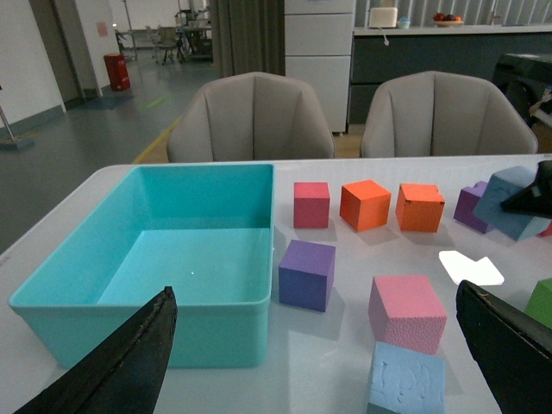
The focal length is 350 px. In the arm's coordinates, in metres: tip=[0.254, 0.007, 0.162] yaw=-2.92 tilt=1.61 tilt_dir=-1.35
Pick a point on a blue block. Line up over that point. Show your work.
Blue block: pixel (407, 379)
Spot straight below the gripper: below the picture
Gap right in the picture: about 0.102 m
Gap up in the picture: about 0.100 m
Picture right, in the arm's axes = (cos(yaw), sin(yaw)) = (cos(-2.92), sin(-2.92)) = (-0.976, -0.220)
Picture up, in the arm's axes = (-sin(yaw), cos(yaw)) = (0.220, -0.976)
Move = gap right * picture right + gap up * picture up = 0.102 * (-0.976, -0.220) + 0.100 * (0.220, -0.976) = (-0.078, -0.120) m
Target = tip + move = (0.254, 0.007) + (-0.078, -0.120) = (0.176, -0.113) m
Distance to move = sqrt((-0.078)^2 + (-0.120)^2) = 0.143 m
Lined up to begin with (within 0.02 m)? 0.143 >= 0.02, so no
